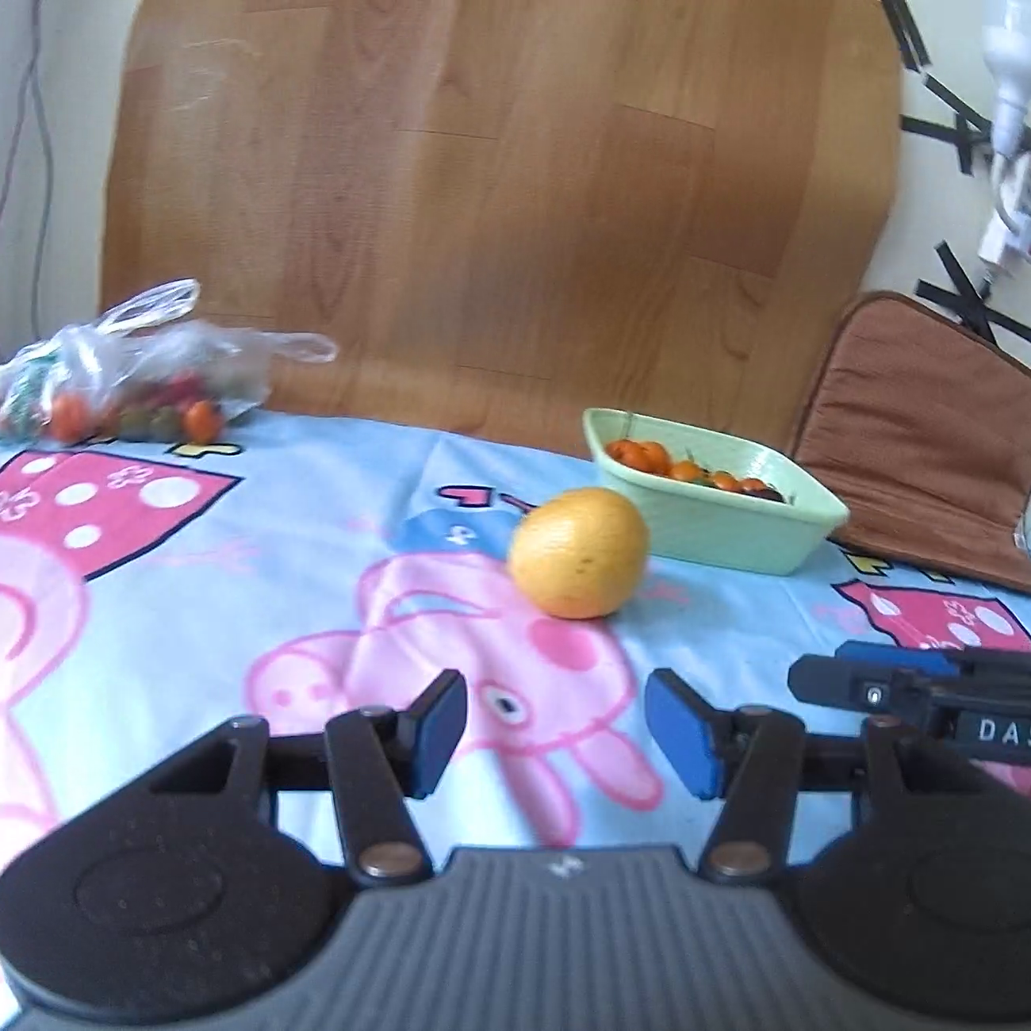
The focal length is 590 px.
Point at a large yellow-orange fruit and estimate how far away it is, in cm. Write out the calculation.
Pixel: (580, 552)
Edges: (558, 618), (599, 487)
Size in the image = √((599 - 558)² + (618 - 487)²) = 137 px
Real size ≈ 6.3 cm
Depth = focal length × real size / size in the image = 590 × 6.3 / 137 = 27.1 cm
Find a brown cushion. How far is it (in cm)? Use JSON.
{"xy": [940, 445], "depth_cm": 54.9}
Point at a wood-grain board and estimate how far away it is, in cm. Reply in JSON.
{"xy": [496, 199], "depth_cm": 43.6}
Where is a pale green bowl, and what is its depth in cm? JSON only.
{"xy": [741, 516], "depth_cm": 34.0}
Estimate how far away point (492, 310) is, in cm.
49.2
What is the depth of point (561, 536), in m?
0.257
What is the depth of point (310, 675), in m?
0.211
